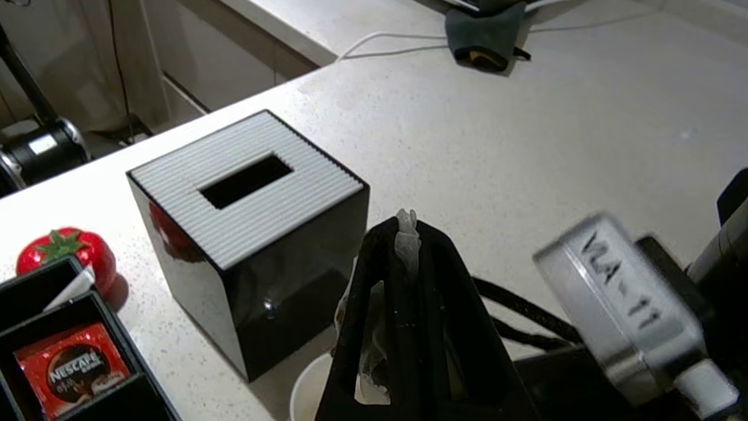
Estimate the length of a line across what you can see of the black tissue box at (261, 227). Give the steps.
True size ≈ 19.3 cm
Edge pixels: (199, 140), (330, 324)
Size in pixels = √((330 − 199)² + (324 − 140)²) = 226 px
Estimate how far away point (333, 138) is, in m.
0.683
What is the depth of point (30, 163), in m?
1.184
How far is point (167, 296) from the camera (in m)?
0.517
